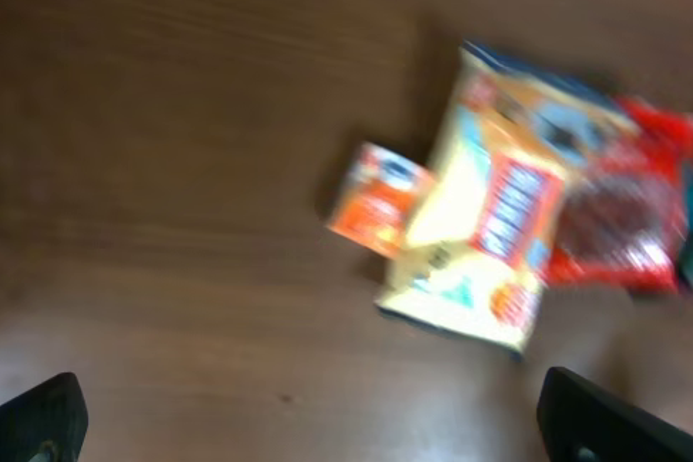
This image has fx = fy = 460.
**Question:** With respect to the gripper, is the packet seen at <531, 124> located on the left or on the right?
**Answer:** right

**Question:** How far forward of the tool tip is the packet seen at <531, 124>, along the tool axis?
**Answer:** 10.5 inches

